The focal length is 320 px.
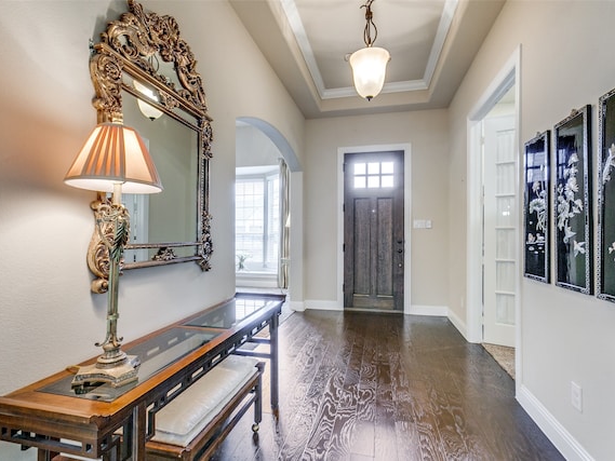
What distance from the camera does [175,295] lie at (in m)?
1.78

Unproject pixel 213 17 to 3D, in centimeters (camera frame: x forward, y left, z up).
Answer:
(221, 64, 146)

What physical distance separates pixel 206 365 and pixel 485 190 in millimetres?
3297

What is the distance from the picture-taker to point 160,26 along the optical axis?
5.33 ft

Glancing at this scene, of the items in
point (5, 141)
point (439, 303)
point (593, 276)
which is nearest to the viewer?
point (5, 141)

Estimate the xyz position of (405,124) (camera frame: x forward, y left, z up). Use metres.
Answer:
(4.71, -1.43, 1.54)

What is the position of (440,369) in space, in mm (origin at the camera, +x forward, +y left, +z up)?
(2746, -1125, -1179)

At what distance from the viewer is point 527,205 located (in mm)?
2180

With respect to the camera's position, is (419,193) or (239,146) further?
(239,146)

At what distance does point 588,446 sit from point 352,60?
2.74 m

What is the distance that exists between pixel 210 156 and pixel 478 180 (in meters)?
2.82

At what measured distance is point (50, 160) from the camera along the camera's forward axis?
3.60 ft

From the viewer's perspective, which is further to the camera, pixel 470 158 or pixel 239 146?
pixel 239 146

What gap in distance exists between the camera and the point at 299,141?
4620 mm

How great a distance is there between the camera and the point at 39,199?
106 cm

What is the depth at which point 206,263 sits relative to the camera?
2073 mm

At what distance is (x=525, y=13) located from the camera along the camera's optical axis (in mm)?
2180

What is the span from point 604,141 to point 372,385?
2.03 metres

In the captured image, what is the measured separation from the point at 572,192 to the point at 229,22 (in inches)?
99.1

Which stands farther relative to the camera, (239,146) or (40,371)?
(239,146)

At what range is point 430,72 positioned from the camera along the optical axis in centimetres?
393

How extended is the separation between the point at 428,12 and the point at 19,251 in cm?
340

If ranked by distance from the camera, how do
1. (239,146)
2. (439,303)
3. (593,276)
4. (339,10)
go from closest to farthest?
(593,276) < (339,10) < (439,303) < (239,146)
